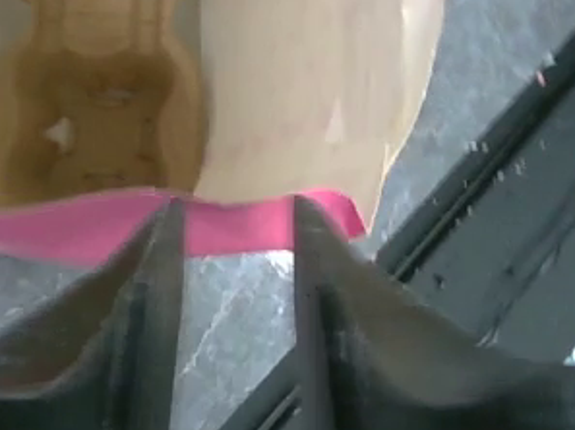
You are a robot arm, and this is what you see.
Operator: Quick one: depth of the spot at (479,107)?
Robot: About 19.4 inches.
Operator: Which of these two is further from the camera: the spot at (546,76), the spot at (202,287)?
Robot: The spot at (546,76).
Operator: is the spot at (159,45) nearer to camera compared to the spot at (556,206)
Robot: Yes.
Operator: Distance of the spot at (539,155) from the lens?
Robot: About 19.9 inches.
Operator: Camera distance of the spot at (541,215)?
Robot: About 19.8 inches.
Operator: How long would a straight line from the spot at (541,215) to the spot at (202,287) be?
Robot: About 9.0 inches.
